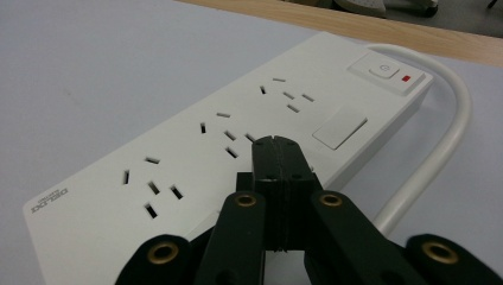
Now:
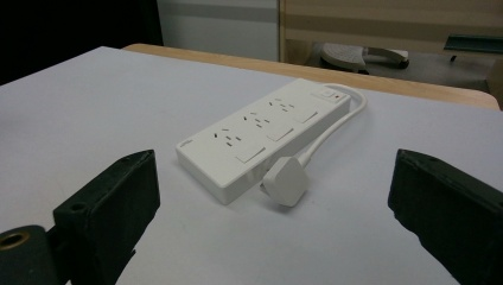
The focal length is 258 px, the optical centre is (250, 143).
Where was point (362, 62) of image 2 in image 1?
[382, 7]
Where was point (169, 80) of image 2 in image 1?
[96, 27]
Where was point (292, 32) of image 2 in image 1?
out of view
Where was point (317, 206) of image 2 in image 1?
out of view
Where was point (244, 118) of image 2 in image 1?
[202, 127]
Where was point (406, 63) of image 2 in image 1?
[434, 10]
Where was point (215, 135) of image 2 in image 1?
[125, 178]
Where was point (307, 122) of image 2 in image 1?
[347, 148]
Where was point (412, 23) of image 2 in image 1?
out of view
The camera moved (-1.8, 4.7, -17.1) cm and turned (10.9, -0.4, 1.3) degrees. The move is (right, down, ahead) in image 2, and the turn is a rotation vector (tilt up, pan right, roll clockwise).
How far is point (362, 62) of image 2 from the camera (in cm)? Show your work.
Match in image 1: (382, 7)
Lens distortion: small
Corrected for the turn = (382, 7) rotated by (-10.9, 0.4, -1.3) degrees = (372, 62)
Shift in x = 372 - 362 = 10 px
Pixels from centre = 372 - 250 = 122 px
Depth = (focal length * move right - pixels from centre * move ahead) / shift = (258 * (-1.8) - 122 * (-17.1)) / 10 = (-464.4 - (-2086.2)) / 10 = 1621.8 / 10 = 162.2 cm
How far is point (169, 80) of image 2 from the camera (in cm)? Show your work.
Match in image 1: (96, 27)
Lens distortion: small
Corrected for the turn = (96, 27) rotated by (-10.9, 0.4, -1.3) degrees = (106, 85)
Shift in x = 106 - 169 = -63 px
Pixels from centre = 106 - 250 = -144 px
Depth = (focal length * move right - pixels from centre * move ahead) / shift = (258 * (-1.8) - (-144) * (-17.1)) / (-63) = (-464.4 - 2462.4) / (-63) = -2926.8 / (-63) = 46.5 cm
